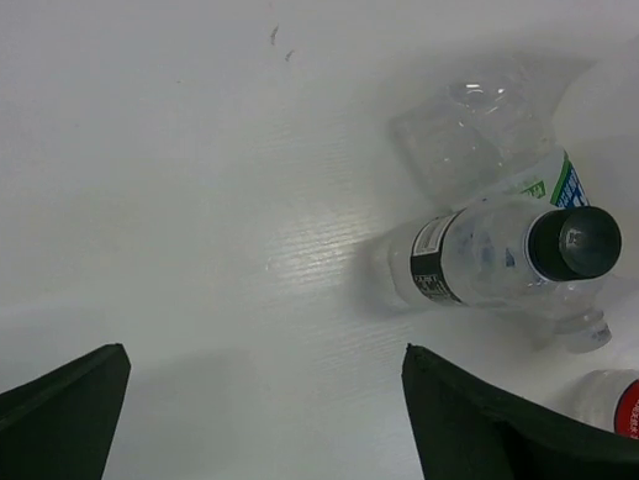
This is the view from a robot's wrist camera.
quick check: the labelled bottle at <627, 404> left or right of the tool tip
right

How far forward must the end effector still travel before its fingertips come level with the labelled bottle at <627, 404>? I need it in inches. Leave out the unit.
2.6

